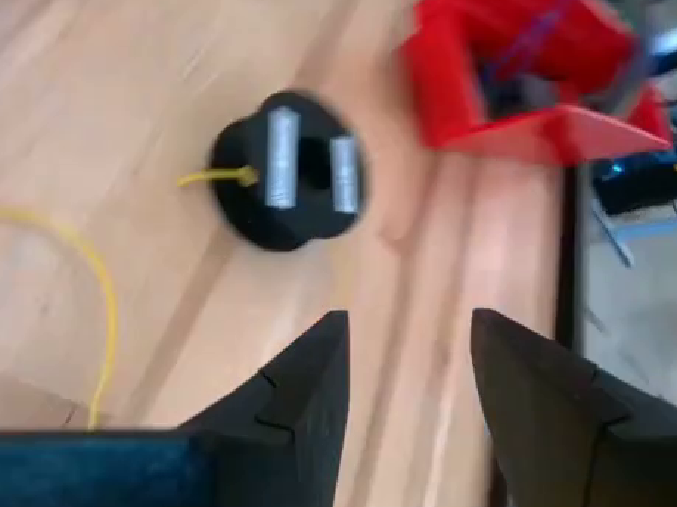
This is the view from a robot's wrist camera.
Prompt: How far does the camera sit from the red bin at (521, 68) in mm? Number only.
Response: 381

Prompt: depth check: the surface at (434, 363) vs the black plug at (286, 173), which is farther
Response: surface at (434, 363)

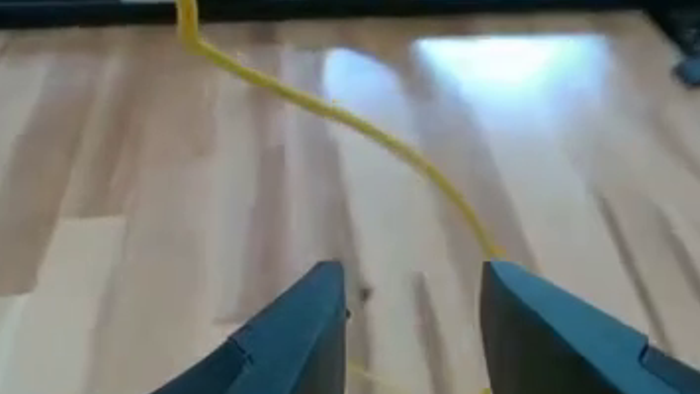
Prompt: How far does the camera sit from the surface at (495, 169) in mm? Number only.
Response: 410

Prompt: depth check: the surface at (477, 292) vs the surface at (236, 189), which is farther
Response: surface at (236, 189)

